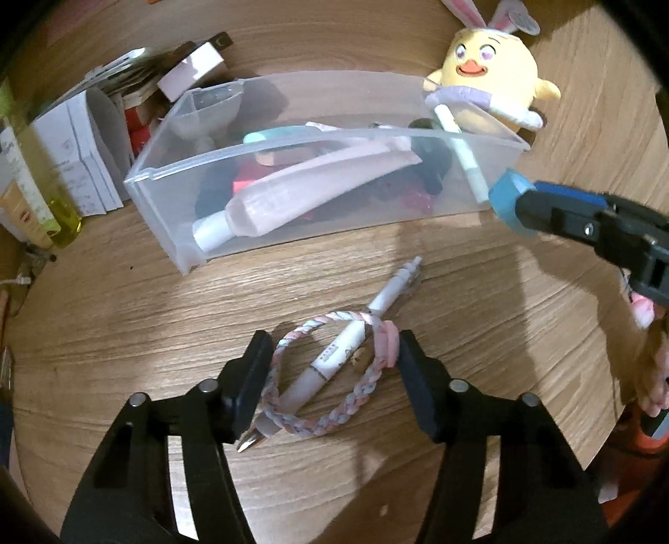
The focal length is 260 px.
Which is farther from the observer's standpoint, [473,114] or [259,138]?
[473,114]

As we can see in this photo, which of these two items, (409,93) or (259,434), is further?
(409,93)

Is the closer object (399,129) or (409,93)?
(399,129)

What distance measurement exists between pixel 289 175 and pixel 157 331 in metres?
0.119

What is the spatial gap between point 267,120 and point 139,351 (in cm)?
23.4

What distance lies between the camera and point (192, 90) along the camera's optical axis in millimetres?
170

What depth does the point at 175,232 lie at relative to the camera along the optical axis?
122mm

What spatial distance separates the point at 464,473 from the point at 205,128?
0.987 feet

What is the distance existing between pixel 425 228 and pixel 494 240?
62 millimetres

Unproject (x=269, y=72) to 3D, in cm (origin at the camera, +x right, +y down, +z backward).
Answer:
(-8.8, -26.8, -26.3)

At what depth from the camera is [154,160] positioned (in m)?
0.104

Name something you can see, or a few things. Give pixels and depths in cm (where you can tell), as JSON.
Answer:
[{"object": "clear bin", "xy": [293, 234]}, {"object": "pen", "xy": [335, 356], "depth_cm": 11.5}, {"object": "braided bracelet", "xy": [335, 414]}, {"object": "desk", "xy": [126, 318], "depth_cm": 12.7}]

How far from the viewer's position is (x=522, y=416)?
0.053 meters

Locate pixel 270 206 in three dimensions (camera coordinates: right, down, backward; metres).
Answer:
(-0.035, -0.035, -0.135)

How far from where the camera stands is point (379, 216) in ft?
0.555

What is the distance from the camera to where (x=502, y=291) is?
0.151 metres

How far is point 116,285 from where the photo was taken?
14.1cm

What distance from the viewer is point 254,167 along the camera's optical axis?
0.109 meters
